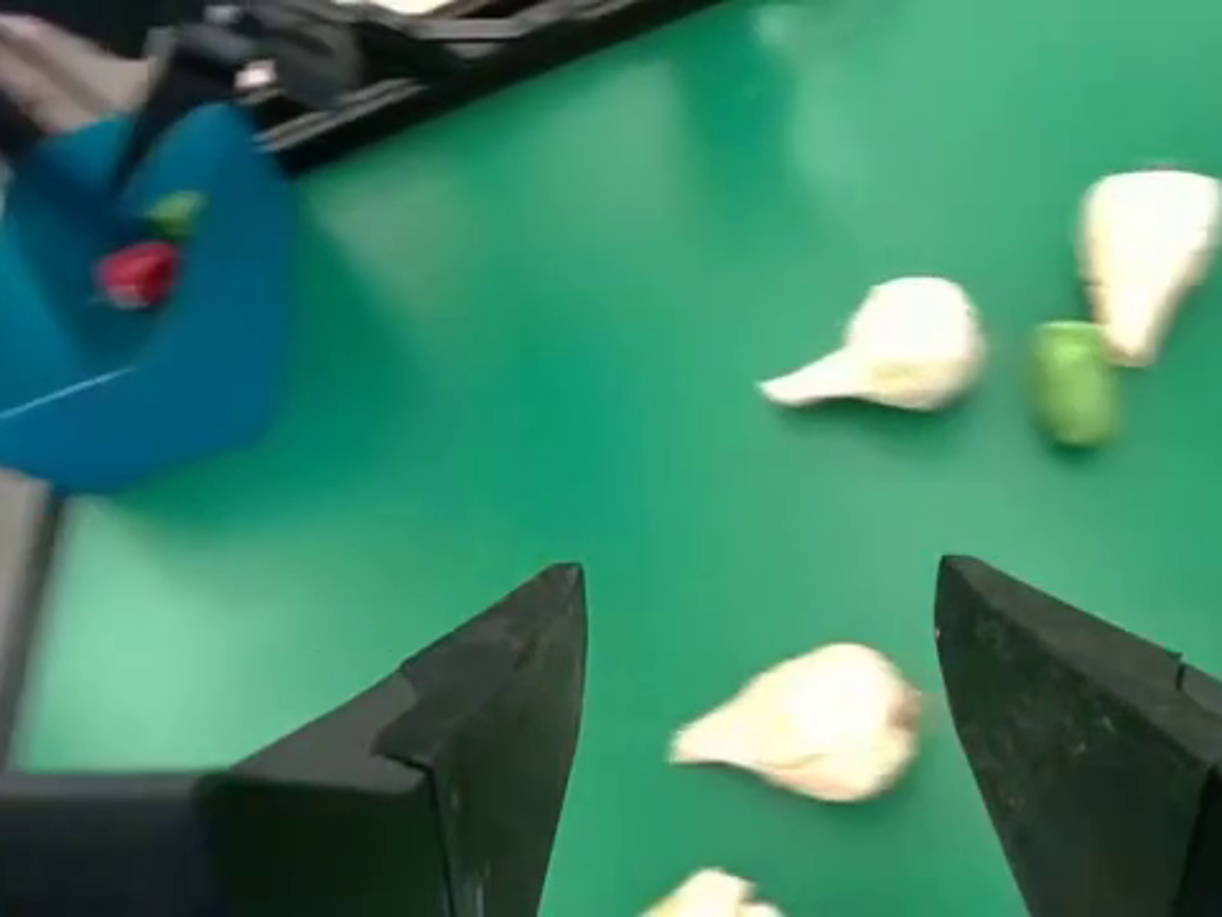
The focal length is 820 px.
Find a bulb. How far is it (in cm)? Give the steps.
Position in the image: (818, 722)
Endpoints: (783, 789), (820, 648)
Span in the image = √((820 − 783)² + (789 − 648)²) = 146 px
True span ≈ 3.8 cm
Distance from the camera = focal length × true span / span in the image = 820 × 3.8 / 146 = 21.3 cm
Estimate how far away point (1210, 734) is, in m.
0.060
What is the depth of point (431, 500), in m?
0.327
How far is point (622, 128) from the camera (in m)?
0.401
